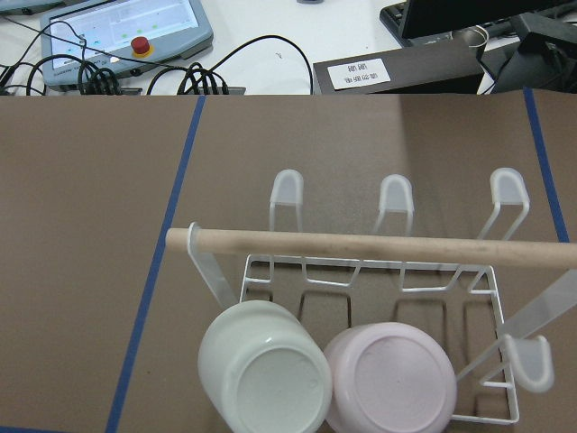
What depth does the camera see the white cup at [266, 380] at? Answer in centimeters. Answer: 20.3
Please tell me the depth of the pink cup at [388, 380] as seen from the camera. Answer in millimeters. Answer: 202
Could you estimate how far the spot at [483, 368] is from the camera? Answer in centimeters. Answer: 34.8
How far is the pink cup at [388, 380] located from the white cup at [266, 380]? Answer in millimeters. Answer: 59
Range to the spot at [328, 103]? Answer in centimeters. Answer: 51.8
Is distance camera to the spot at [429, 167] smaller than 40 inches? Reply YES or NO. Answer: YES
